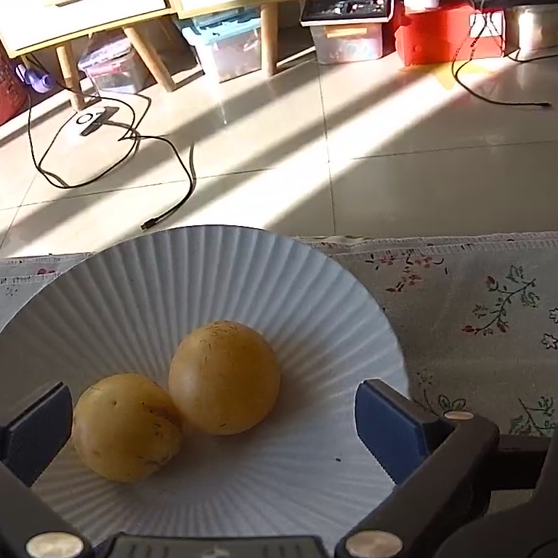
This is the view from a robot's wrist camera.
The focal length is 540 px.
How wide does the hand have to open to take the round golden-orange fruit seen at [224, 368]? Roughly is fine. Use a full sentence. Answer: The span of the round golden-orange fruit seen at [224, 368] from edge to edge is 48 mm.
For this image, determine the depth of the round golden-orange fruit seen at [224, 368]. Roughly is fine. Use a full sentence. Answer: The estimated depth of the round golden-orange fruit seen at [224, 368] from the camera is 222 mm.
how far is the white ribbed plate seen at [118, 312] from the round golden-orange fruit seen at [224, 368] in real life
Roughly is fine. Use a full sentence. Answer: As the crow flies, the round golden-orange fruit seen at [224, 368] to the white ribbed plate seen at [118, 312] is 84 mm.
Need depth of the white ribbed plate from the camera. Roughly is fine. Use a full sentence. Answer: The white ribbed plate has a depth from the camera of 284 mm.
